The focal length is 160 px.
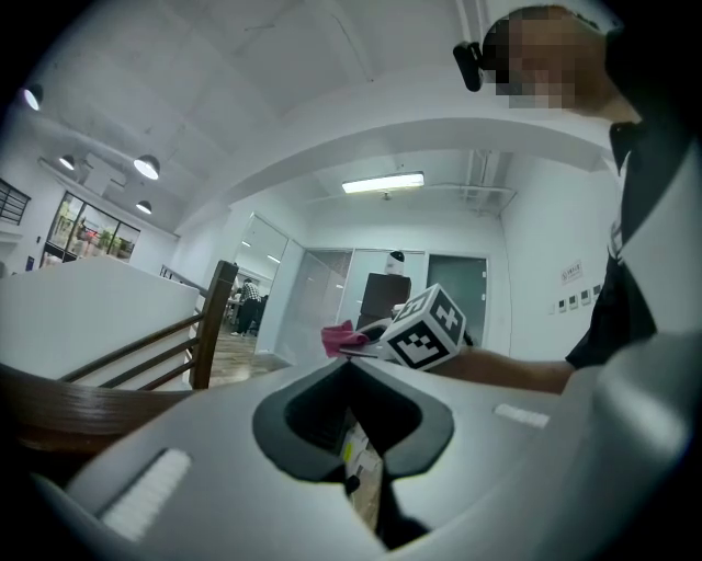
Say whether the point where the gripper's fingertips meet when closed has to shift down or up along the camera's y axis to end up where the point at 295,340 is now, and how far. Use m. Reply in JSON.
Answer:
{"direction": "down", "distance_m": 1.062}

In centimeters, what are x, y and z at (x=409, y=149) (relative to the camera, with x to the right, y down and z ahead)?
(36.8, -77.3, 80.0)

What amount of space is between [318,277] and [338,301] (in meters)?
0.65

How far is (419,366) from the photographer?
0.578ft

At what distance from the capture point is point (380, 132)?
29.21 inches

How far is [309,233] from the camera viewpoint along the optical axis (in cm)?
344.7

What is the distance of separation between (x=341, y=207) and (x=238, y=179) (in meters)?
2.16

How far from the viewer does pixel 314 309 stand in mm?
2899

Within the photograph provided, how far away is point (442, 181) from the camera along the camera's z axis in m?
2.15

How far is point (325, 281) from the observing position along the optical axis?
2993mm

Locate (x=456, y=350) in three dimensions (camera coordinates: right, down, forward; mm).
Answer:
(120, 78, 155)

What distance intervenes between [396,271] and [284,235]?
287.0 cm

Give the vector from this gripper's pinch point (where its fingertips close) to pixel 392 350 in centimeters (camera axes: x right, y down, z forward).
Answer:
(4.6, 3.2, 7.7)

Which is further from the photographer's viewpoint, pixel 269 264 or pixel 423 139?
pixel 269 264

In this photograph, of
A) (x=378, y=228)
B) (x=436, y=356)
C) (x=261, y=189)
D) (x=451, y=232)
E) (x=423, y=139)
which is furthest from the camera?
(x=378, y=228)

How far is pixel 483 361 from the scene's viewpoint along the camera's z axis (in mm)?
167

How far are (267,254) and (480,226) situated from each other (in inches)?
144.43

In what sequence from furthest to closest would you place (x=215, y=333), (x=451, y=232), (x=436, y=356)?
1. (x=451, y=232)
2. (x=215, y=333)
3. (x=436, y=356)

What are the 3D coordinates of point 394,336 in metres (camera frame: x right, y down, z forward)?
(0.054, 0.067, 0.182)

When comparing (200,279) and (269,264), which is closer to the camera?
(200,279)

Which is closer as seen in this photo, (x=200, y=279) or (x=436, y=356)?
(x=436, y=356)

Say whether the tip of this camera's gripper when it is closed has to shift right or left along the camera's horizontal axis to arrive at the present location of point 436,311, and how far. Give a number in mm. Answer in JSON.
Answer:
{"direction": "right", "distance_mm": 91}

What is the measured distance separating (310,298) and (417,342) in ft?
9.65

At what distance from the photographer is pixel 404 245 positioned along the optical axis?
8.237 ft

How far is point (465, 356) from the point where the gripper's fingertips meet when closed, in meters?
0.17

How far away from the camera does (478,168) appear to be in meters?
1.64

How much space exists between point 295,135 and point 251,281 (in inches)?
134.98
